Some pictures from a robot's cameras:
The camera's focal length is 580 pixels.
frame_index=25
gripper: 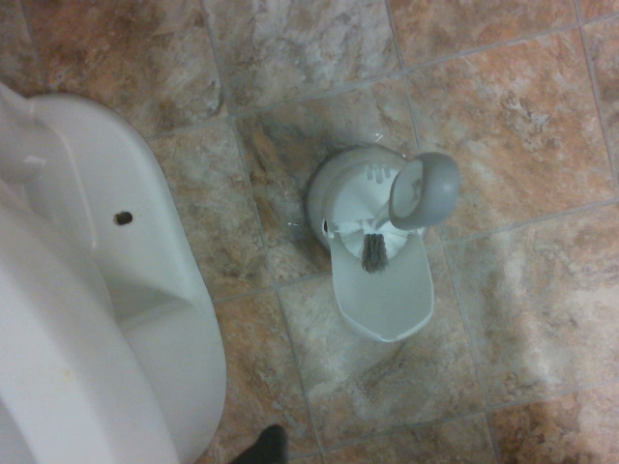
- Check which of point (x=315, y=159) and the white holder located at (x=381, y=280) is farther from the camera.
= point (x=315, y=159)
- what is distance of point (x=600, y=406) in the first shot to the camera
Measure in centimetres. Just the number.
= 65.6
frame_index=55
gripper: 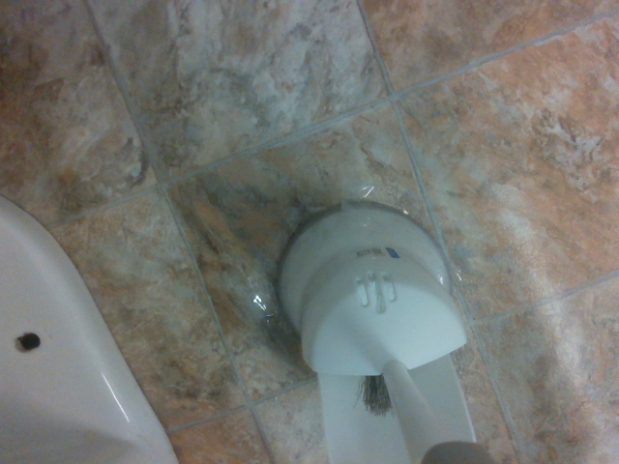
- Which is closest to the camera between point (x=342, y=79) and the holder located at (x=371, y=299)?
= holder located at (x=371, y=299)
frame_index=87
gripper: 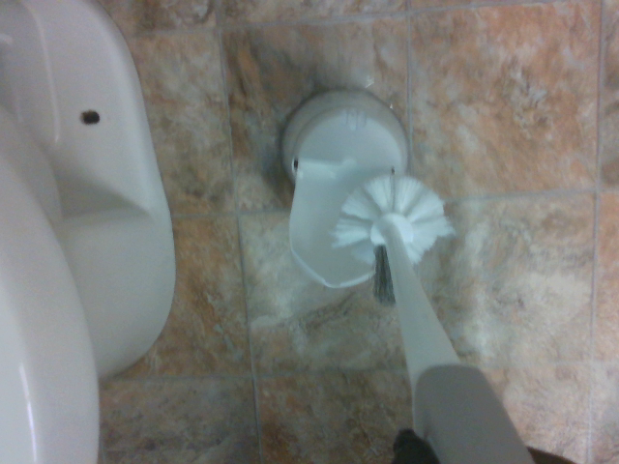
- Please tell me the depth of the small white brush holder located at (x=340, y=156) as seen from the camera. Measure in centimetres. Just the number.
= 45.5
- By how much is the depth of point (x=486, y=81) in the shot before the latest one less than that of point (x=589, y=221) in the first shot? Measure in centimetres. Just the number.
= 19.4
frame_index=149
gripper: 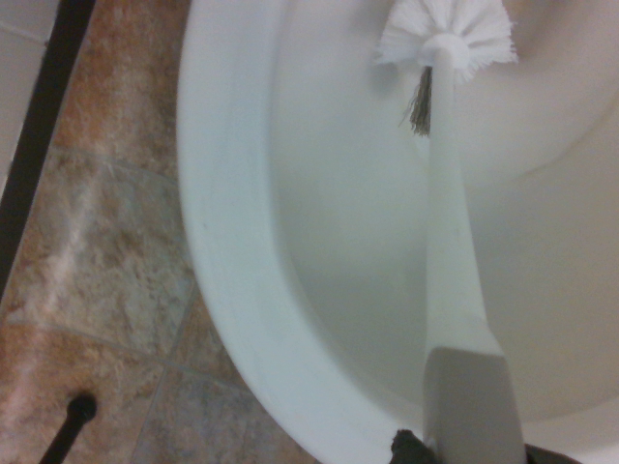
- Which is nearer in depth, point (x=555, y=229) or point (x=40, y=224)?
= point (x=555, y=229)
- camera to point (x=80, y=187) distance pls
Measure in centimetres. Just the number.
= 62.2
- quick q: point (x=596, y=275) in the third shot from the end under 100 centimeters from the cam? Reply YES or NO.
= YES
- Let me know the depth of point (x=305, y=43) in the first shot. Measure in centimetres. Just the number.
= 64.1
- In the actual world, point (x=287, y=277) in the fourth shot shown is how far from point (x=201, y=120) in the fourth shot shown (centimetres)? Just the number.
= 8.2
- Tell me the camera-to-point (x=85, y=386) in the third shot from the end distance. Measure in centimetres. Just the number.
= 47.0
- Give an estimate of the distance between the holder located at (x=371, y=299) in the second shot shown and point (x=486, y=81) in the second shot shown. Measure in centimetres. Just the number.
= 22.5
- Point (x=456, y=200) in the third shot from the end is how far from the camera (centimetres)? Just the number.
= 46.2
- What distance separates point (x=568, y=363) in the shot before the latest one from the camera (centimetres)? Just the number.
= 66.8
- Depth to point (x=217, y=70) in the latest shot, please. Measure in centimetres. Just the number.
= 25.9
